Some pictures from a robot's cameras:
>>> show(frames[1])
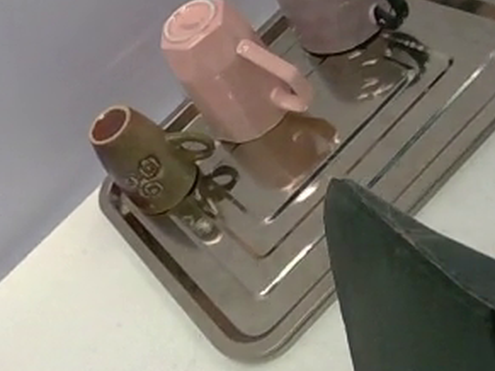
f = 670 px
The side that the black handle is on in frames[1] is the right.
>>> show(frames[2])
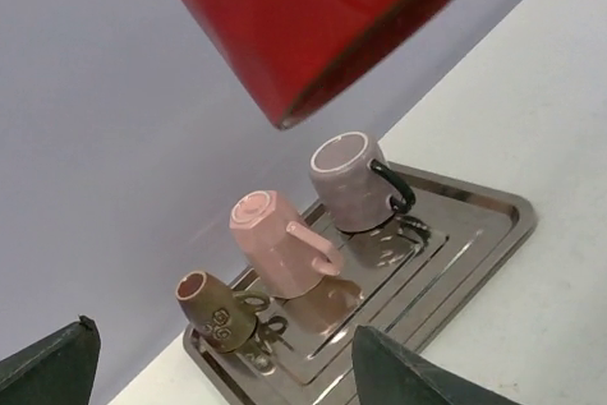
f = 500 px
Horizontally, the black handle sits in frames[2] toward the right.
